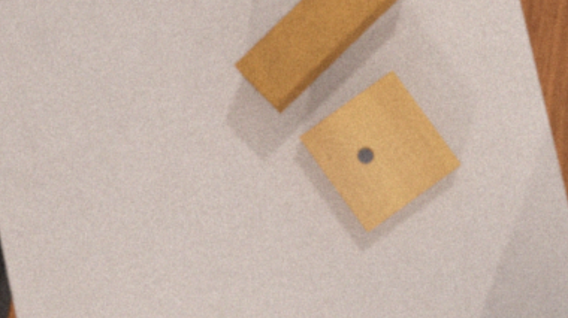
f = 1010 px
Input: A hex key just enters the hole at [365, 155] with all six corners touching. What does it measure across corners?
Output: 1.1 cm
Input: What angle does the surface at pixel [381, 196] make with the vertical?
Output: 90°
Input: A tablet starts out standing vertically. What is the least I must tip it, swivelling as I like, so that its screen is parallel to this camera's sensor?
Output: 85°
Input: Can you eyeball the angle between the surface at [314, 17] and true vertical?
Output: 90°
